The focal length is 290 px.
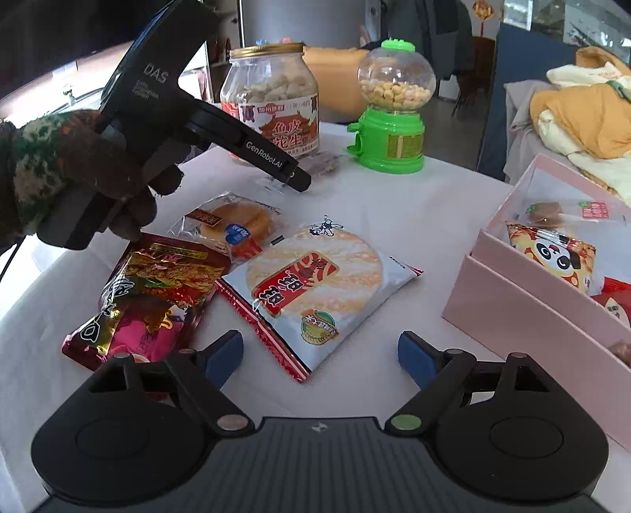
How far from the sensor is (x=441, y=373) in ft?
0.252

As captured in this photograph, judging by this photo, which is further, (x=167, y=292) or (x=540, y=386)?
(x=167, y=292)

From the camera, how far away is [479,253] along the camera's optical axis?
128 millimetres

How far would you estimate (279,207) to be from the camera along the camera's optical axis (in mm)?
251

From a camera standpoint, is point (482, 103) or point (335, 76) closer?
point (335, 76)

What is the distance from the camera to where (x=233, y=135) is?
154mm

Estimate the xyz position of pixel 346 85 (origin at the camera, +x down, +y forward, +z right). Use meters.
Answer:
(-0.881, 1.237, 0.135)

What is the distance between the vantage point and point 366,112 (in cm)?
28.9

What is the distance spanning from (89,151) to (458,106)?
11.000 ft

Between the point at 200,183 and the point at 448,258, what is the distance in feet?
0.840

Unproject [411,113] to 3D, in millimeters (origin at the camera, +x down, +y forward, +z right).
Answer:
(-161, 268, 97)

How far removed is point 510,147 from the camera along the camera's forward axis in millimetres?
1055

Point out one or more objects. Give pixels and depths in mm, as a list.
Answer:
- bun packet (232, 227): 200 mm
- rice cracker packet (316, 276): 169 mm
- panda snack (552, 252): 150 mm
- pink box (525, 312): 117 mm
- red foil packet (149, 296): 161 mm

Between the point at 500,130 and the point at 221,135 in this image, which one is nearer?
the point at 221,135

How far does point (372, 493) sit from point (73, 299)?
0.250m

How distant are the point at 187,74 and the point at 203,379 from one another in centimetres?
225.0

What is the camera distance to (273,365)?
14.6 cm

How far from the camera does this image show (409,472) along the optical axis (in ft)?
0.133
